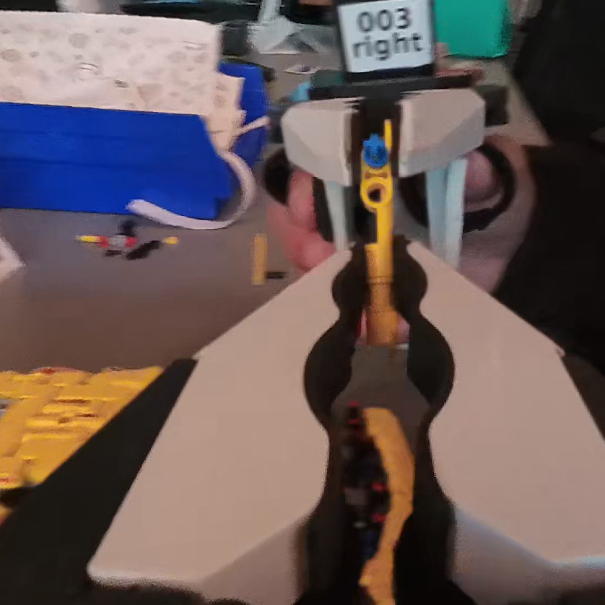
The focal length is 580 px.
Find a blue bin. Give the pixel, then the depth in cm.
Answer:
(85, 149), 54.2 cm

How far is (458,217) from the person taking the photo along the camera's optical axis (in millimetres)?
175

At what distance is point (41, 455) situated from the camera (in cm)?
22.9

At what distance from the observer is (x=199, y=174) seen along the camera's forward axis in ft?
1.766

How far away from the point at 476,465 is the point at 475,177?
15.5 cm

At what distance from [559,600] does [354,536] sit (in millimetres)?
191

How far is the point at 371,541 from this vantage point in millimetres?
237

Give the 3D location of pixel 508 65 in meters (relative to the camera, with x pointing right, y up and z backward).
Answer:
(0.492, 0.559, -1.302)

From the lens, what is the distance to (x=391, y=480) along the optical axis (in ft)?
0.833

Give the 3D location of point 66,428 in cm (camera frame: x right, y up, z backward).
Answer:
(-8.7, -4.8, -24.1)

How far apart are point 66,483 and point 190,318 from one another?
356 millimetres

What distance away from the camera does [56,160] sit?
554 mm

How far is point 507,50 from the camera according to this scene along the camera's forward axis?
4.397 ft

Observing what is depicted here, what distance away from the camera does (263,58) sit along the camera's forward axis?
1264 mm

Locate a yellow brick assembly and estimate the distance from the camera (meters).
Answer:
(381, 509), 0.248 meters
